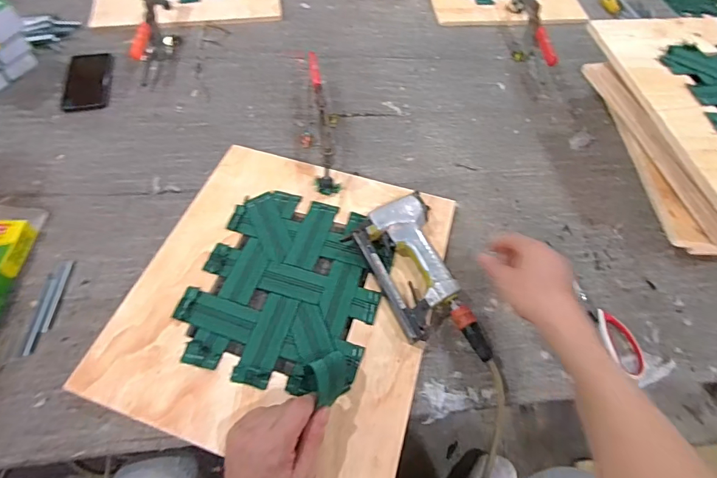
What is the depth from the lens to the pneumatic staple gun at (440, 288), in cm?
60.6
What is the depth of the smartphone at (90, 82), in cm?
85.0
